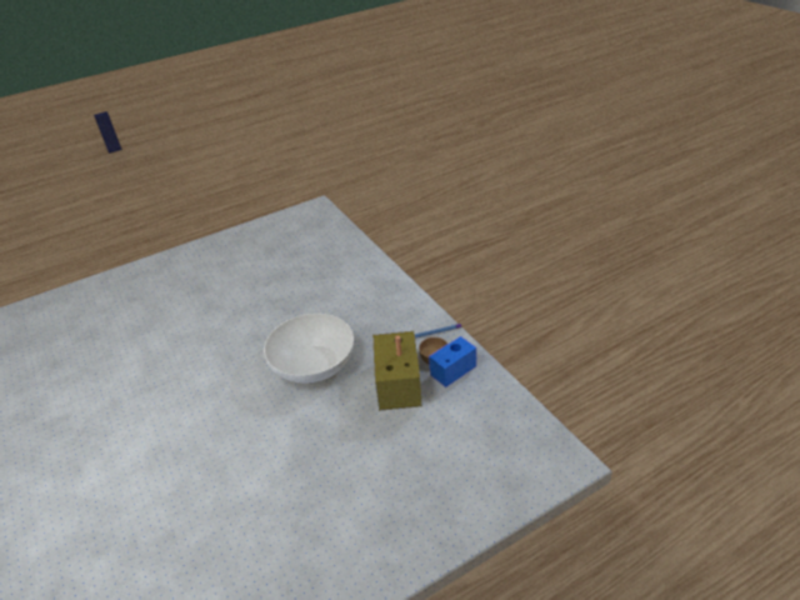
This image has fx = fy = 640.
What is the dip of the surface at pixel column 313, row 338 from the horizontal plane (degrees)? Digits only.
38

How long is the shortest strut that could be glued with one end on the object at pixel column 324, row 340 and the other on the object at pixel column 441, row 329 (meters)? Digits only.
0.09

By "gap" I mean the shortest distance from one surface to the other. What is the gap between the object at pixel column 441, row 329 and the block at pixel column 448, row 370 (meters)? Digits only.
0.06

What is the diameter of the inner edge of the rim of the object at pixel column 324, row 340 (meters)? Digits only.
0.14

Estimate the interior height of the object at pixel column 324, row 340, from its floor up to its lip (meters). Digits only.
0.05

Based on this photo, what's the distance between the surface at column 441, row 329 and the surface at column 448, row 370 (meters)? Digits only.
0.13

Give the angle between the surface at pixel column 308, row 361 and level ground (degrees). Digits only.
0

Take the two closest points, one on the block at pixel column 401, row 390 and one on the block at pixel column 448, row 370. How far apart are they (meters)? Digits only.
0.02

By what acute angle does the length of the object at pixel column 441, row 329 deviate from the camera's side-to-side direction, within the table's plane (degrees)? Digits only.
15

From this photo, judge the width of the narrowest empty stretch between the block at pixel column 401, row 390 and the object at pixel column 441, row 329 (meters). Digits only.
0.05

